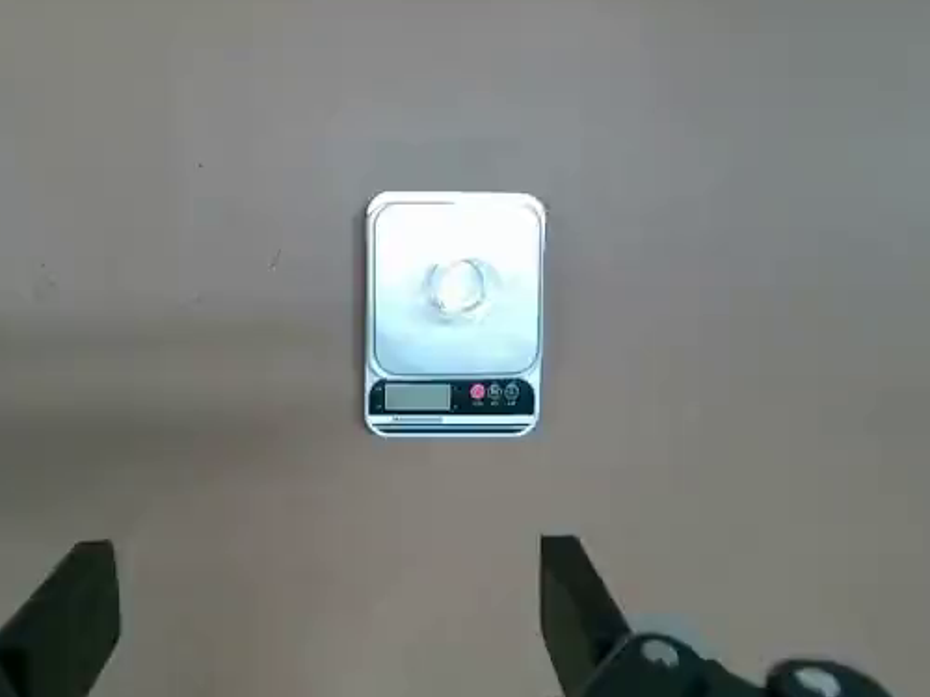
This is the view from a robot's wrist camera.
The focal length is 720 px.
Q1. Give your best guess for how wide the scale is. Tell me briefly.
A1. Probably around 5.6 in.

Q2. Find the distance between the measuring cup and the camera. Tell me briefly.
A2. Maybe 22.8 in.

